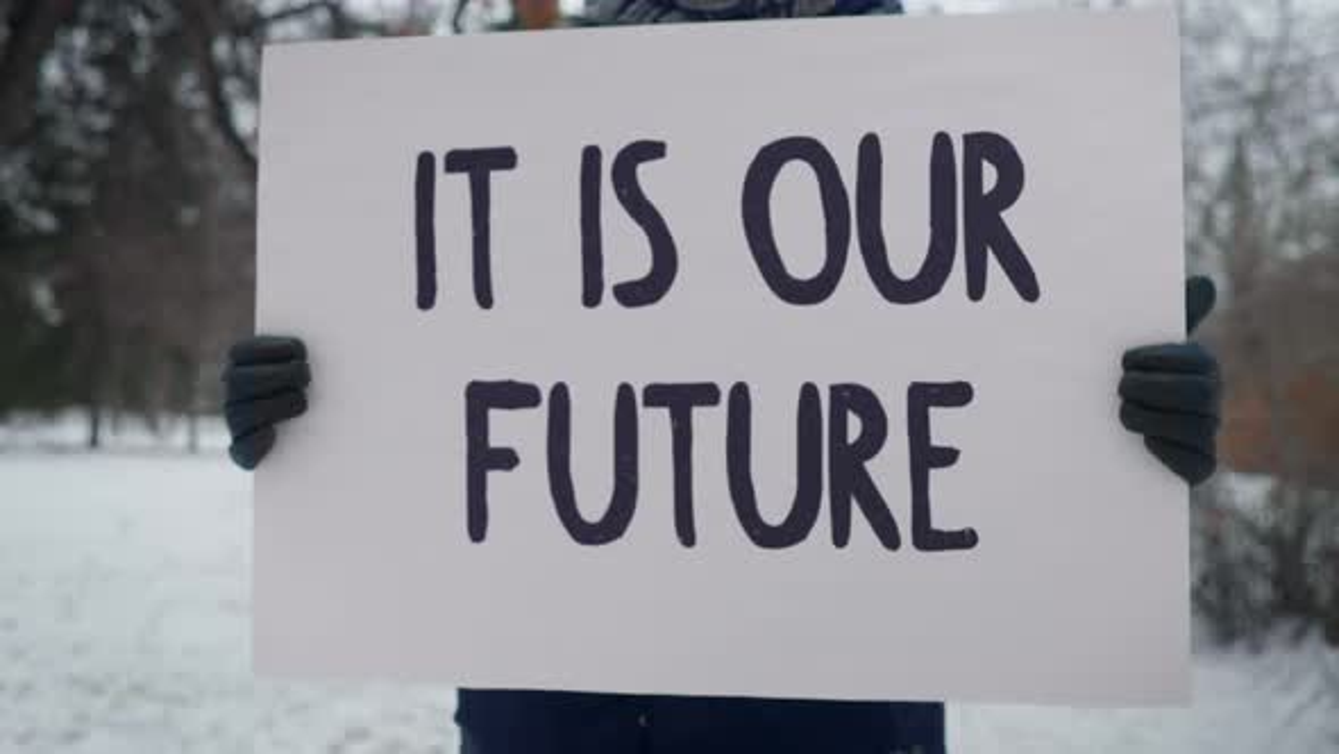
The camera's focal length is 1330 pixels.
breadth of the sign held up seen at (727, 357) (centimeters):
66.7
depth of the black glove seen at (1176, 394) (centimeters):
90.8
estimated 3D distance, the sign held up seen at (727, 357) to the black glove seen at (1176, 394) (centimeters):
31.2
